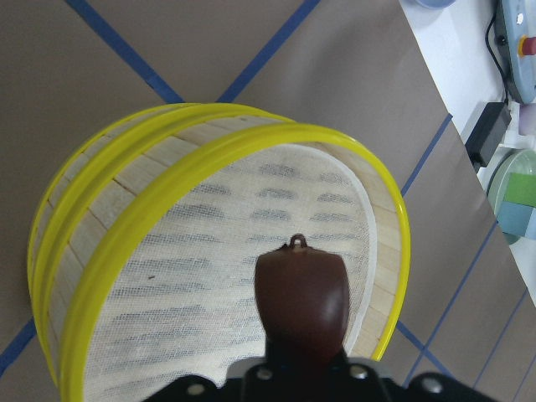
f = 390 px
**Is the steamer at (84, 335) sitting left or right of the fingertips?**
left

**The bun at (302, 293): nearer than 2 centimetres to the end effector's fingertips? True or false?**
False

